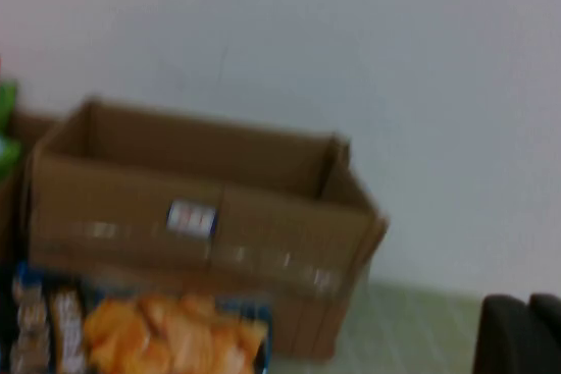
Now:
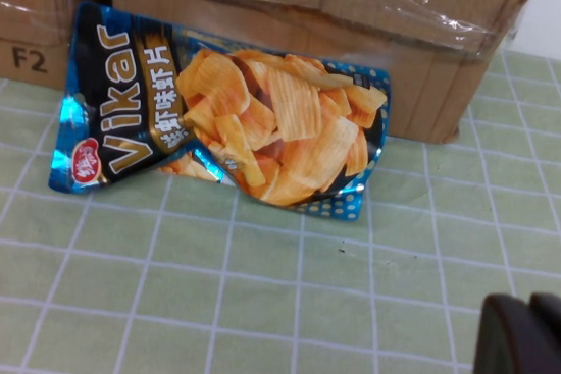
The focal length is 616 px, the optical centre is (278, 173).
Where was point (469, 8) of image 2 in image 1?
[324, 268]
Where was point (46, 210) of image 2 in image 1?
out of view
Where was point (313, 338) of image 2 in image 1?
out of view
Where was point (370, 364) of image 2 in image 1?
out of view
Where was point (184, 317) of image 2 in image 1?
out of view
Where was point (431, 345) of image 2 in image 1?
out of view
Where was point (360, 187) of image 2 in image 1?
out of view
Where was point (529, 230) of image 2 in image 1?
out of view
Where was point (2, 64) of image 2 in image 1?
out of view
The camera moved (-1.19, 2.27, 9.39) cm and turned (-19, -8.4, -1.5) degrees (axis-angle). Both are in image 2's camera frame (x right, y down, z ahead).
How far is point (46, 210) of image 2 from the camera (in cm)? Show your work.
Match in image 1: out of view, so can't triangulate
Estimated depth ≈ 40.5 cm
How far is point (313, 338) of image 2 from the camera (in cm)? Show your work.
Match in image 1: out of view, so can't triangulate
Estimated depth ≈ 36.8 cm
